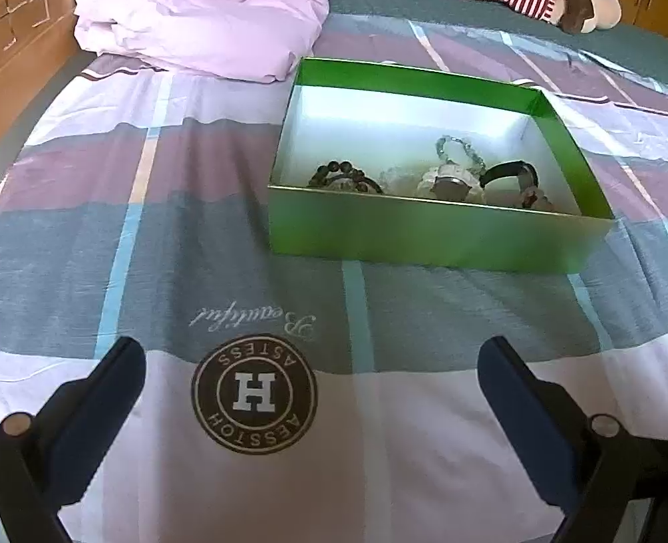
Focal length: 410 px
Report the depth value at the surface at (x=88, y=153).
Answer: approximately 14.8 in
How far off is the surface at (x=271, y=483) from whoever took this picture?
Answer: approximately 8.7 in
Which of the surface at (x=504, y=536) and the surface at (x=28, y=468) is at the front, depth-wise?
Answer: the surface at (x=28, y=468)
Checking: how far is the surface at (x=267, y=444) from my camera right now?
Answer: approximately 9.2 in
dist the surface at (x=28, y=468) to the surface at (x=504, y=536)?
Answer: approximately 10.2 in
